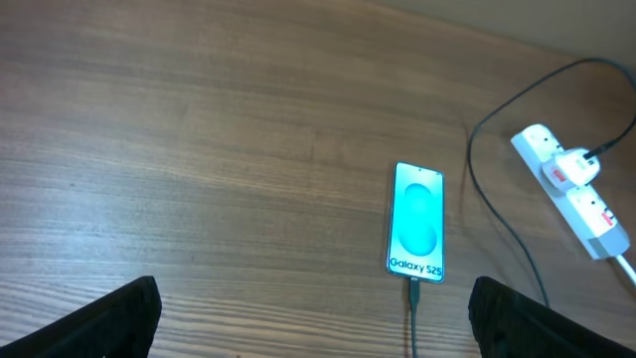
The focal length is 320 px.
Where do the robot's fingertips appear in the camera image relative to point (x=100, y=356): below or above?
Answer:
In the camera image, the robot's fingertips are above point (x=100, y=356).
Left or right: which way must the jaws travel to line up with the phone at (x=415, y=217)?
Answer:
Looks like right.
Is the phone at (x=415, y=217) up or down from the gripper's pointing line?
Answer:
Move down.
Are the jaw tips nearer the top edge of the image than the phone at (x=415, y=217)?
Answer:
No.
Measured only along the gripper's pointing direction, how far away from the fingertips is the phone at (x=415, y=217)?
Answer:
269 mm from the fingertips.
